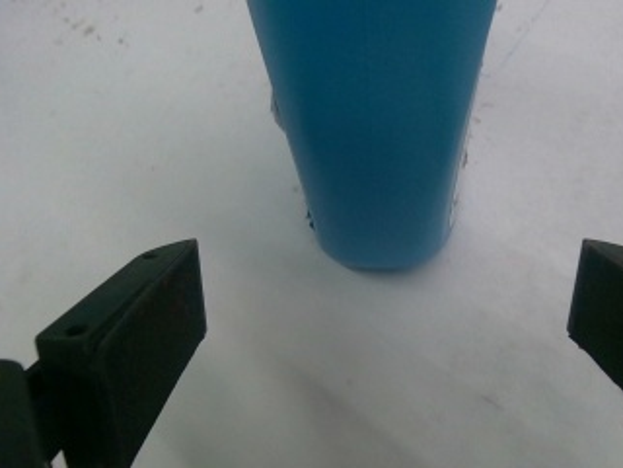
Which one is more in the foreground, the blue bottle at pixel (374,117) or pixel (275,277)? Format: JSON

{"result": "blue bottle at pixel (374,117)"}

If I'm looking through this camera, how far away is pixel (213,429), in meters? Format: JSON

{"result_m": 0.119}

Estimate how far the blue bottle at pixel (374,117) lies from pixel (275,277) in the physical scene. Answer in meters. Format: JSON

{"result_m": 0.076}

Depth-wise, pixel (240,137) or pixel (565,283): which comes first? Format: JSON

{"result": "pixel (565,283)"}

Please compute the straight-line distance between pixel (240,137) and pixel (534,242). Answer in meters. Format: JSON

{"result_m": 0.115}

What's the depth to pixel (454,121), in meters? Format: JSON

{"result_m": 0.079}

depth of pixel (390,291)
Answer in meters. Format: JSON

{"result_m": 0.129}

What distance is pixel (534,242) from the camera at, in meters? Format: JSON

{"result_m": 0.128}

